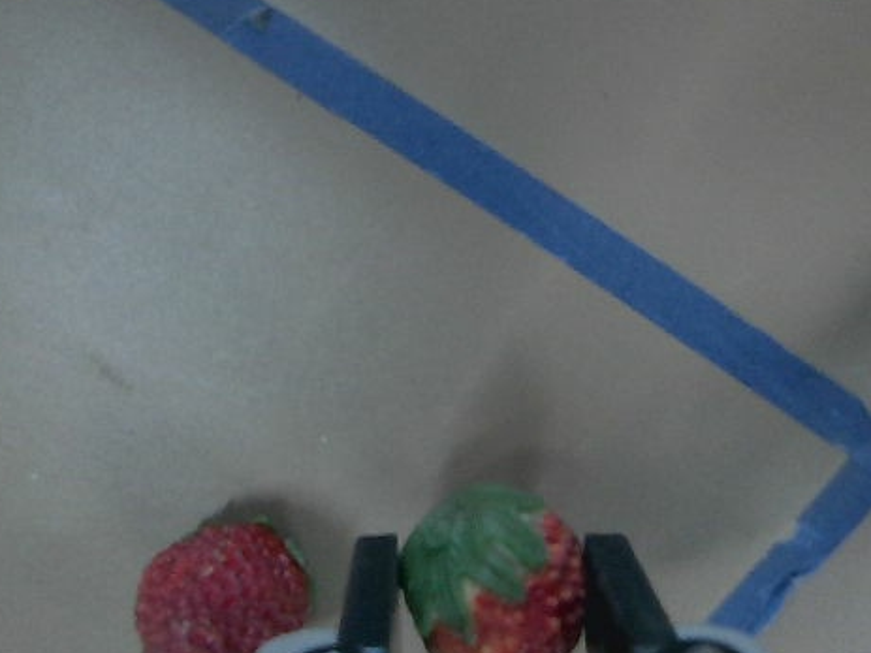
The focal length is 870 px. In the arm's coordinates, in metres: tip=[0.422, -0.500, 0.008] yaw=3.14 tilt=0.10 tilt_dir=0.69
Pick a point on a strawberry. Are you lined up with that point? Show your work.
Strawberry: at (491, 563)
Where the gripper would land: (492, 590)
Error right in the image: about 0.000 m
Error up in the image: about 0.017 m
Image right, in the arm's axes = (cos(yaw), sin(yaw)) = (cos(3.14), sin(3.14)) = (-1.000, 0.002)
Image up, in the arm's axes = (-sin(yaw), cos(yaw)) = (-0.002, -1.000)
Move = error right * image right + error up * image up = 0.000 * (-1.000, 0.002) + 0.017 * (-0.002, -1.000) = (0.000, -0.017) m
Target = tip + move = (0.422, -0.500) + (0.000, -0.017) = (0.422, -0.517) m
Length of the move = sqrt(0.000^2 + (-0.017)^2) = 0.017 m
Lined up (within 0.02 m)? 0.017 < 0.02, so yes
